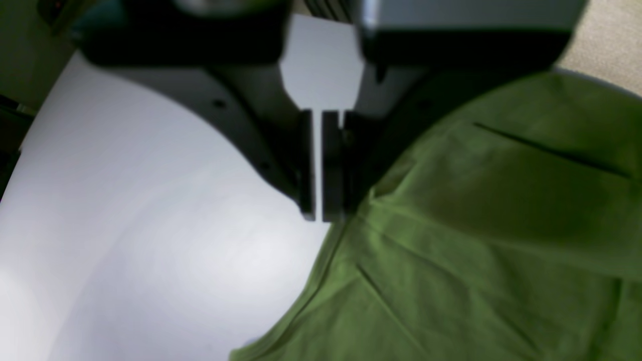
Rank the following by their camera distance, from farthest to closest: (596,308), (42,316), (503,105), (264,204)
(42,316) → (264,204) → (503,105) → (596,308)

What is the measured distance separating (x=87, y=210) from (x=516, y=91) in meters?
0.46

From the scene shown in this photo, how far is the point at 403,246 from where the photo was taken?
152 mm

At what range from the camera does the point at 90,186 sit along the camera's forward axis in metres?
0.36

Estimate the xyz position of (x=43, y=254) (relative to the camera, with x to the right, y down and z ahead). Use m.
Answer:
(-0.389, 0.103, 0.373)

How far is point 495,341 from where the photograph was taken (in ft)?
0.40

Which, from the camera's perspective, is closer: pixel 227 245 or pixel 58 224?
pixel 227 245

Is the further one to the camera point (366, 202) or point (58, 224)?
point (58, 224)

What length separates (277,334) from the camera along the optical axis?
0.559 feet

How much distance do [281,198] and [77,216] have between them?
1.076ft

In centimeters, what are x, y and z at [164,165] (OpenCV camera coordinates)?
(-17.2, -1.7, 29.6)

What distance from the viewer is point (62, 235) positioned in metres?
0.36

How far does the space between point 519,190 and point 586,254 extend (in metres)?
0.04

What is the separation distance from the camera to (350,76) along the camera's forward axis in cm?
21.1

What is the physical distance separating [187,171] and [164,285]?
0.348 ft

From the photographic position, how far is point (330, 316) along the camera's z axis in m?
0.16

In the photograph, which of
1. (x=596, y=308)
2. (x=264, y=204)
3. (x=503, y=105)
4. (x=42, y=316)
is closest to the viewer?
(x=596, y=308)

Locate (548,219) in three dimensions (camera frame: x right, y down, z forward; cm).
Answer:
(10.4, 1.8, 12.5)

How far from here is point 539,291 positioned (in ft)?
0.39

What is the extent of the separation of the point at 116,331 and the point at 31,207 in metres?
0.39

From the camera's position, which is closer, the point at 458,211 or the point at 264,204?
the point at 458,211

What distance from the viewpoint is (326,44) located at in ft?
0.77

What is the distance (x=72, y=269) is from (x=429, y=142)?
414mm
